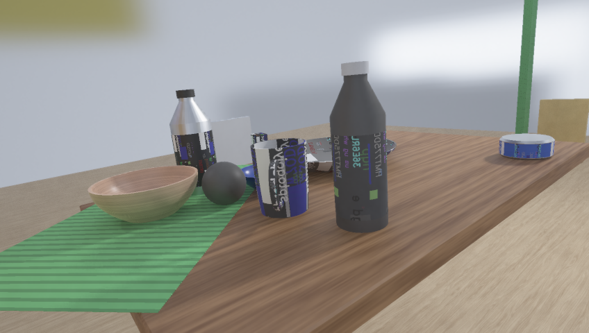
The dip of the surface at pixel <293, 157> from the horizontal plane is 90 deg.
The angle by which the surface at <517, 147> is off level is 89 deg.
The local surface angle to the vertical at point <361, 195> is 0 deg.
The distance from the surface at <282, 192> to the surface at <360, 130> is 0.138 metres.
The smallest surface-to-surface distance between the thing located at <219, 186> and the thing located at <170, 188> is 0.007 metres.
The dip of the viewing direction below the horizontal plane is 14 deg.
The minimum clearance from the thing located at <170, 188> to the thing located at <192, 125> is 0.005 metres.
